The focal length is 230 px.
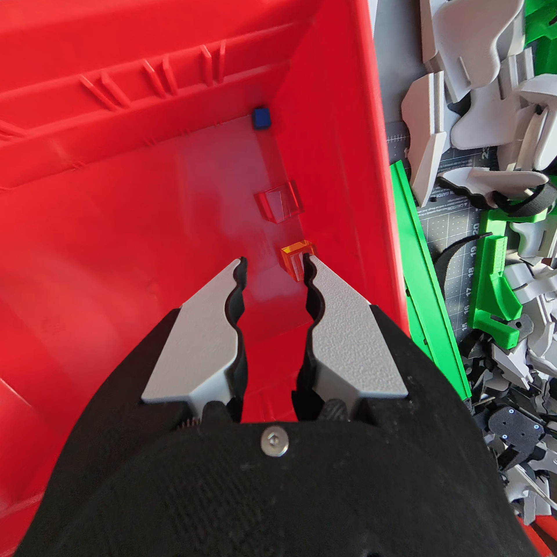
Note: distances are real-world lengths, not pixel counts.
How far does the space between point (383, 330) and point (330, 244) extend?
9.4 centimetres

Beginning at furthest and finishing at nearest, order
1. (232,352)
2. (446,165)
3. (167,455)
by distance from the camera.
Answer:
(446,165), (232,352), (167,455)

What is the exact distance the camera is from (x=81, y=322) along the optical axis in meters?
0.181

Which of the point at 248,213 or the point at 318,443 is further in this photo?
the point at 248,213

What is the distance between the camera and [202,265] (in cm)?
19.1

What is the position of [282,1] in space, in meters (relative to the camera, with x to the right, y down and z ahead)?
(0.001, -0.100, 0.084)

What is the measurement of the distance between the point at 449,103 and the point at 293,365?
0.855 feet

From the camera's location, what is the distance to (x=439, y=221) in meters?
0.240

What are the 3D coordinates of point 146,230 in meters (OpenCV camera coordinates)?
(-0.098, -0.036, 0.173)

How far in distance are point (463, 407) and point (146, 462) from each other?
0.075 metres

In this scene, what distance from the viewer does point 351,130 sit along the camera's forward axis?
0.345 feet

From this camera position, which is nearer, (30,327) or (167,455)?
(167,455)

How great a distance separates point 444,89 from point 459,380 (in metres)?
0.319

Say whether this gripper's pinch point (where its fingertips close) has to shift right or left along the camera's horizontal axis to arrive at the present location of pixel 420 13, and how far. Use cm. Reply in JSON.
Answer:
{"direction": "right", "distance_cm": 10.6}

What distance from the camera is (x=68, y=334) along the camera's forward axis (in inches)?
7.13

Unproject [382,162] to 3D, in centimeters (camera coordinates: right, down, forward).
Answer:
(4.4, -4.9, 9.9)

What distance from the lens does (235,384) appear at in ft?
0.240

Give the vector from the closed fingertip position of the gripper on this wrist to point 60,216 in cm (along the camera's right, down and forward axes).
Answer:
(-14.5, -2.8, 0.4)

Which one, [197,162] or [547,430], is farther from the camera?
[547,430]

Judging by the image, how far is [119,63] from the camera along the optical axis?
0.282ft

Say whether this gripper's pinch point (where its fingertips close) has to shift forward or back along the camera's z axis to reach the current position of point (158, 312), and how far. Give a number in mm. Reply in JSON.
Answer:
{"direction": "forward", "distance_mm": 40}

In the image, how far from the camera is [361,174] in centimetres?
11.1

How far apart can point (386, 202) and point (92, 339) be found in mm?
229

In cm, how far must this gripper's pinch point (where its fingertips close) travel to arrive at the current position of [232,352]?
8.8

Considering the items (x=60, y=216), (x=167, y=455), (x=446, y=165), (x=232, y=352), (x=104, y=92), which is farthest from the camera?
(x=446, y=165)

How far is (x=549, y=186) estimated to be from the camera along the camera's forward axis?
192 millimetres
